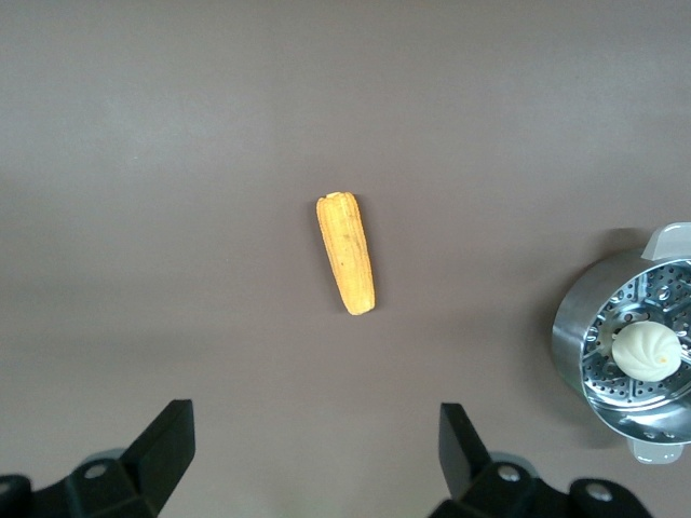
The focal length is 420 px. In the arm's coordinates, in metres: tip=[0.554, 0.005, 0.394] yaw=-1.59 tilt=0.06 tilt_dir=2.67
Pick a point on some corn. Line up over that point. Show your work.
Corn: at (347, 251)
Where the gripper would land: (344, 260)
Offset right in the picture ≈ 0.003 m
Offset up in the picture ≈ 0.010 m
Picture right, in the arm's axes = (cos(yaw), sin(yaw)) = (cos(-1.59), sin(-1.59)) = (-0.019, -1.000)
Picture up, in the arm's axes = (-sin(yaw), cos(yaw)) = (1.000, -0.019)
Move = offset right * picture right + offset up * picture up = 0.003 * (-0.019, -1.000) + 0.010 * (1.000, -0.019) = (0.010, -0.003) m
Target = tip + move = (0.554, 0.005) + (0.010, -0.003) = (0.564, 0.002) m
Length of the move = sqrt(0.010^2 + (-0.003)^2) = 0.010 m
Already lined up (within 0.02 m)? 0.010 < 0.02, so yes
